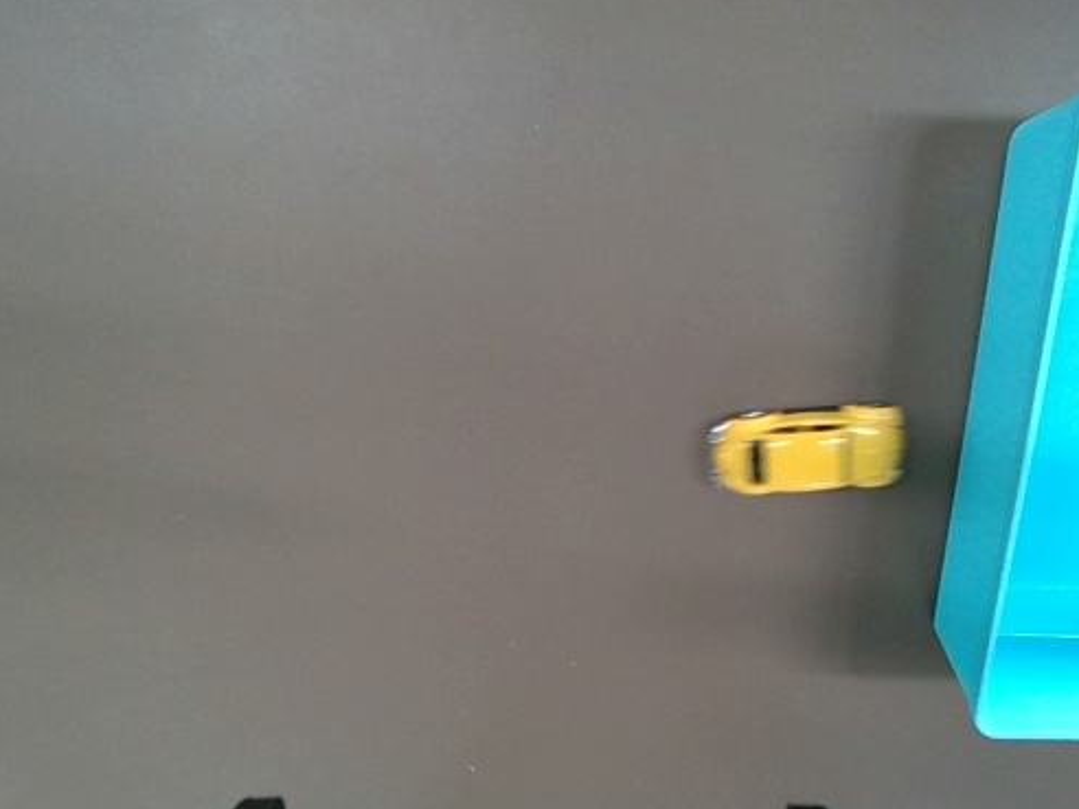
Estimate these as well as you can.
(1) How wide is the yellow beetle car where the fingers would close on it? Reply in plain English.
Solution: The width of the yellow beetle car is 0.047 m.
(2) Could you tell me how long the yellow beetle car is in the real world? Reply in plain English.
Solution: In real life, the yellow beetle car is about 0.110 m long.
(3) Need depth of the yellow beetle car from the camera. Reply in plain English.
Solution: The estimated depth of the yellow beetle car from the camera is 0.476 m.
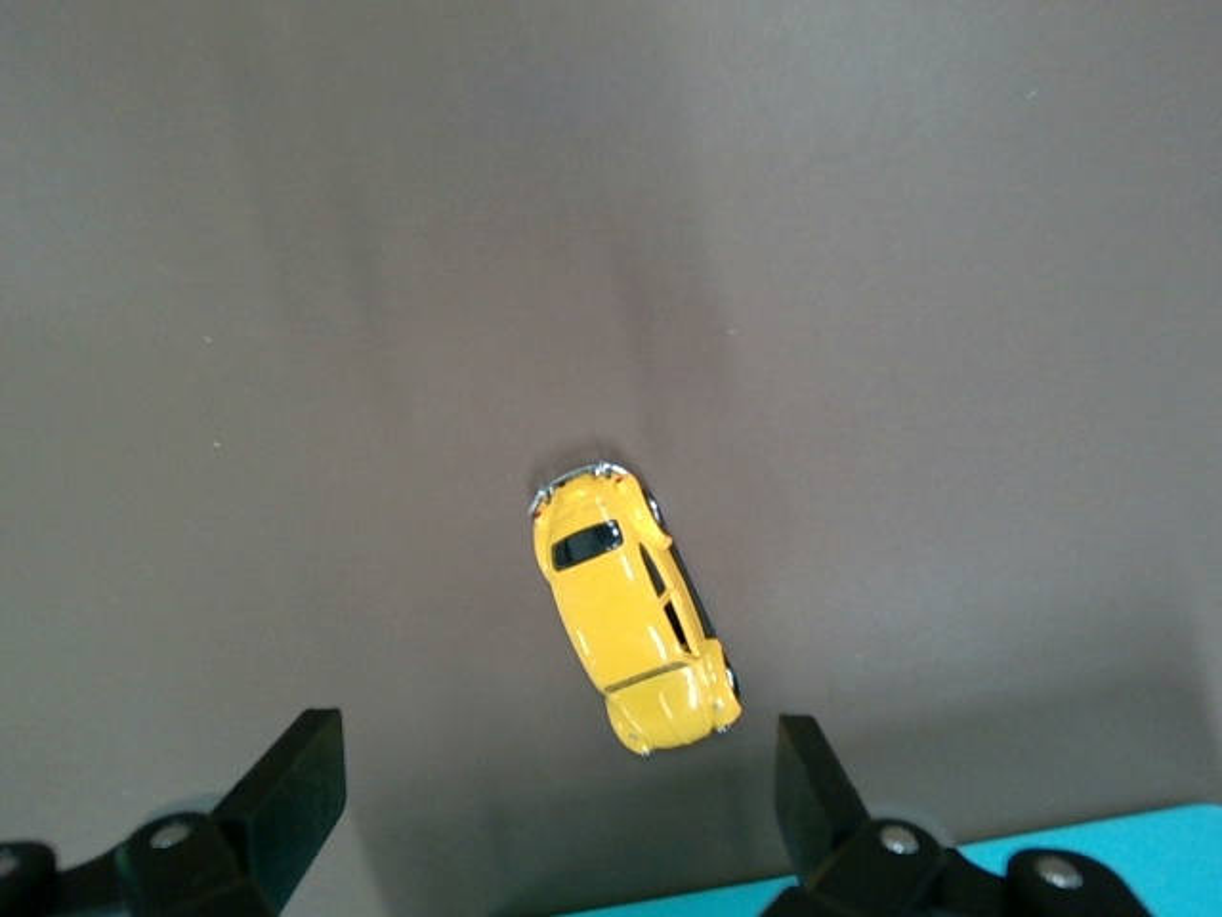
(4) Need depth of the yellow beetle car from the camera. Reply in plain English.
Solution: The estimated depth of the yellow beetle car from the camera is 0.252 m.
